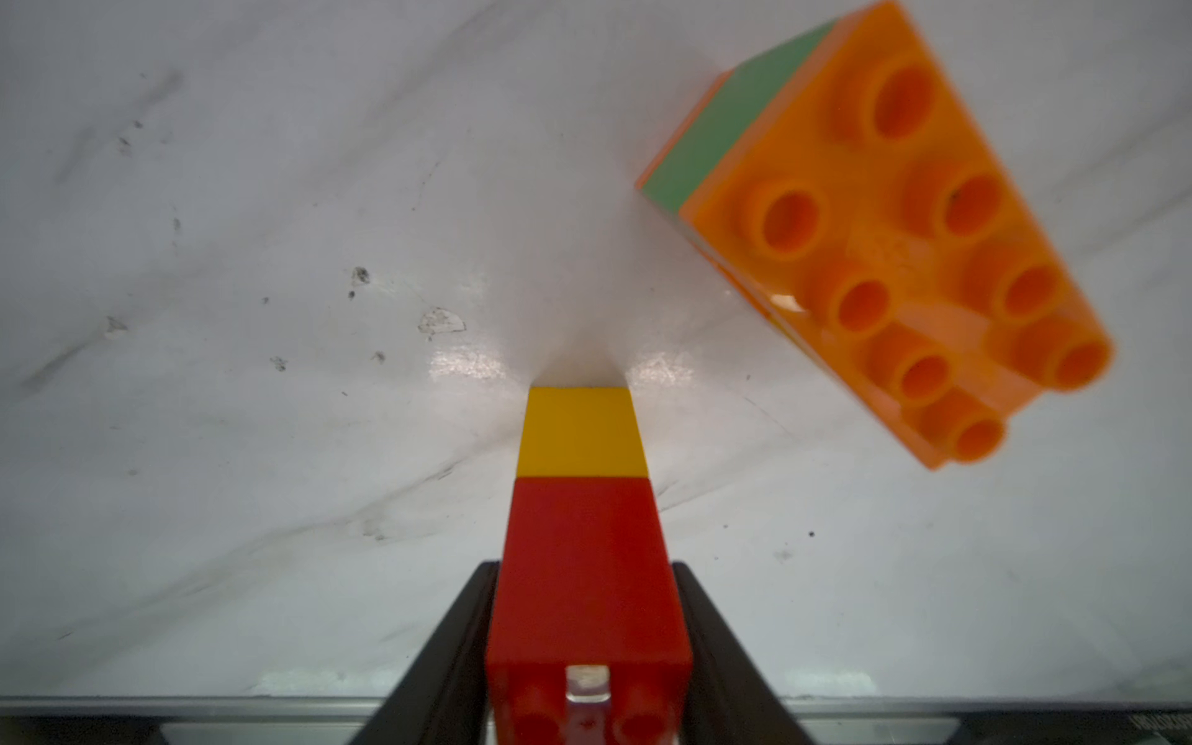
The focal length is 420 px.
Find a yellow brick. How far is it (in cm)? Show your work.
Pixel: (581, 438)
Endpoints: (523, 432), (638, 432)
Apparent size = 638 - 523 = 115 px
Physical size ≈ 3.0 cm
Distance from the camera = focal length * physical size / apparent size = 420 * 3.0 / 115 = 11.0 cm
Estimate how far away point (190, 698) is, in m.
0.190
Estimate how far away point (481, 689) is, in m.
0.074
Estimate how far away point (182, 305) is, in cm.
11.7
